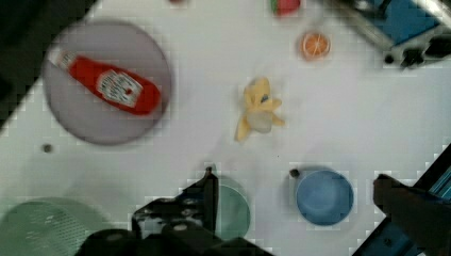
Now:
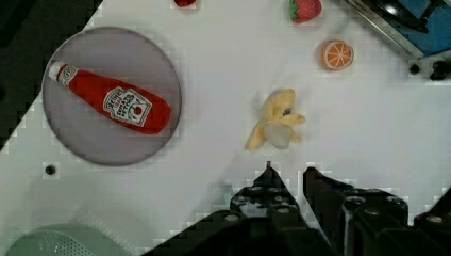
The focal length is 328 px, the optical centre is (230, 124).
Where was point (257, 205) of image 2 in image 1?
on the gripper
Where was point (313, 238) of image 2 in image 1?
on the gripper
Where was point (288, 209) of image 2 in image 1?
on the gripper
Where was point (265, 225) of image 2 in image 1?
on the gripper
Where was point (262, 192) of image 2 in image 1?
on the gripper
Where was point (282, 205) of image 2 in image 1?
on the gripper
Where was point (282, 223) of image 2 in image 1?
on the gripper
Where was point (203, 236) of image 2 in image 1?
on the gripper
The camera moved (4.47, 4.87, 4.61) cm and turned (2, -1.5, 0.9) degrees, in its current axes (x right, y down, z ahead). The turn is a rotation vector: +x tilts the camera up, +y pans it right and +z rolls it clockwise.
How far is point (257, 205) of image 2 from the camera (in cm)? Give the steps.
Same point in image 1: it moves with the camera, so can't triangulate
Depth: about 12.2 cm
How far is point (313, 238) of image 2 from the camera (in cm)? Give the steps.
Same point in image 1: it moves with the camera, so can't triangulate
Depth: about 8.9 cm
